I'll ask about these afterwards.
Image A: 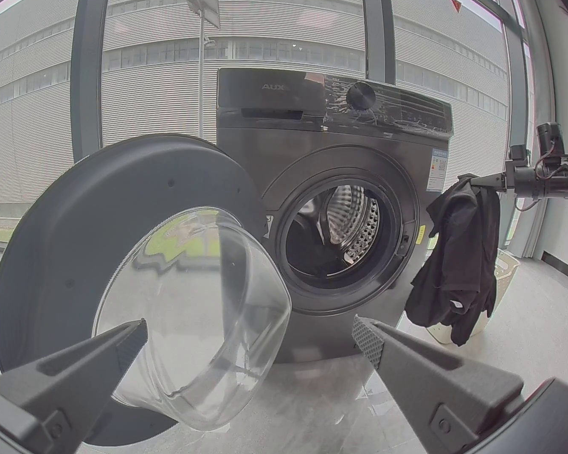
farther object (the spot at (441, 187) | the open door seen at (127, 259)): the spot at (441, 187)
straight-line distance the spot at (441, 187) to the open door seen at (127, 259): 69.7 cm
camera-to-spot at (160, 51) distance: 75.7 cm
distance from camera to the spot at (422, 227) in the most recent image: 57.4 cm
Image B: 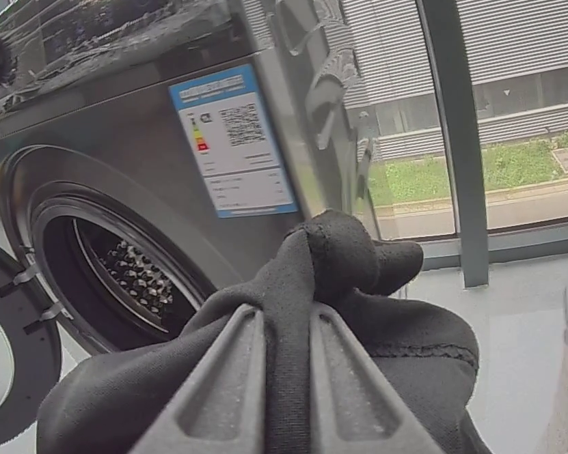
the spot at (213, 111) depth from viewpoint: 22.8 cm
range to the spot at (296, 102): 24.2 cm
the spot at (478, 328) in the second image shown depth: 78.6 cm
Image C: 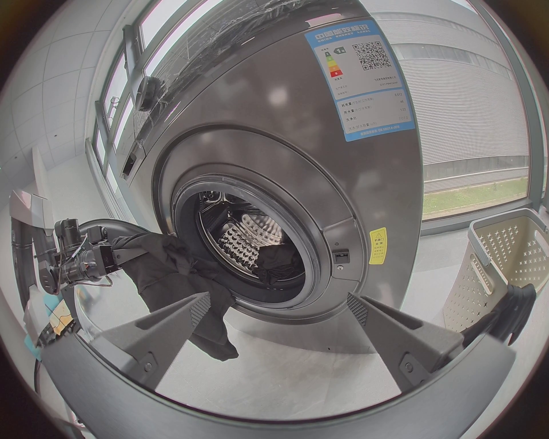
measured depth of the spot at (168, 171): 22.2 cm
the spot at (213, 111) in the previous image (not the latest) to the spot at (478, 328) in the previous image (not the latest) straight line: 81.3 cm
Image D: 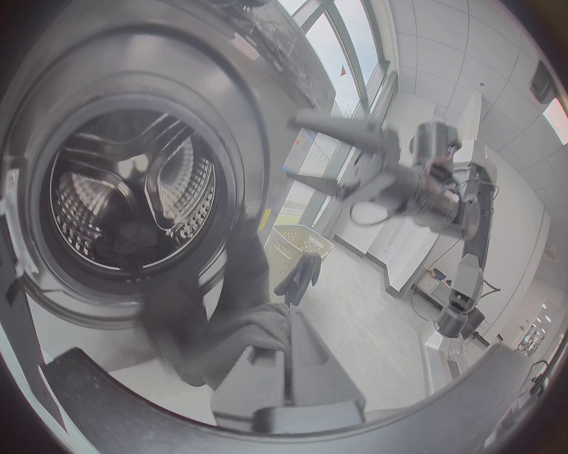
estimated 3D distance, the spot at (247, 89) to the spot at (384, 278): 238.6 cm
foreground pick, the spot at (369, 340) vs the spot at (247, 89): the spot at (247, 89)
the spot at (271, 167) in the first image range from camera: 44.0 cm
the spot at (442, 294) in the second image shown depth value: 91.1 cm
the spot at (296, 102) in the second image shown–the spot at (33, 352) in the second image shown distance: 59.3 cm
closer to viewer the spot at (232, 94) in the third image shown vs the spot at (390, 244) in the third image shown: the spot at (232, 94) in the third image shown
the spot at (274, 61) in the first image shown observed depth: 88.3 cm
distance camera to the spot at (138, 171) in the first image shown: 15.8 cm
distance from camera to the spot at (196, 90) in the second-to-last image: 12.7 cm
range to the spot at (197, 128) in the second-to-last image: 15.6 cm
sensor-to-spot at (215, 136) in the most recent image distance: 17.6 cm
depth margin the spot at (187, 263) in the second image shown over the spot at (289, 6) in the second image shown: 10.6 cm
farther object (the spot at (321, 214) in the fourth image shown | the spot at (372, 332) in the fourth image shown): the spot at (321, 214) in the fourth image shown
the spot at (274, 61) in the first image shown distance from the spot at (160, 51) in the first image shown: 56.7 cm
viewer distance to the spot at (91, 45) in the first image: 58.9 cm
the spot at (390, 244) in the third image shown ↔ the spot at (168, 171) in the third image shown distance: 35.0 cm
